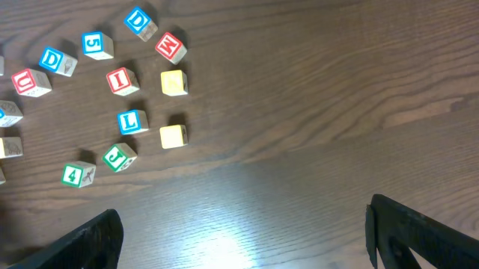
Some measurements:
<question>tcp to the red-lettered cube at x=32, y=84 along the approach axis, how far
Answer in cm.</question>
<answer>27.7 cm.</answer>
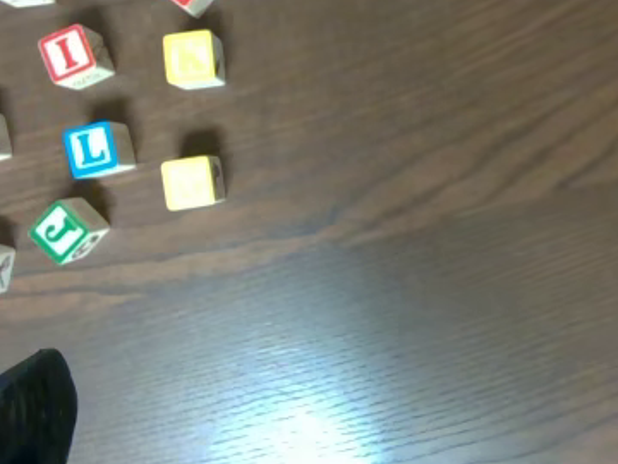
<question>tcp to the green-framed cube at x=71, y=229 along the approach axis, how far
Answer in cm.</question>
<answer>23.2 cm.</answer>
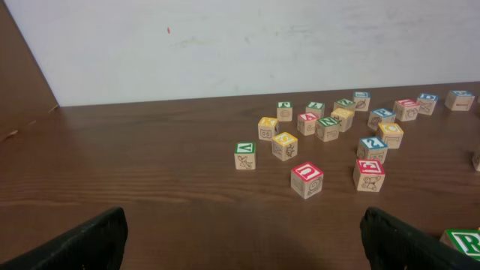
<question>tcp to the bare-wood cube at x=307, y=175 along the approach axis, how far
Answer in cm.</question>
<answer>18.4 cm.</answer>
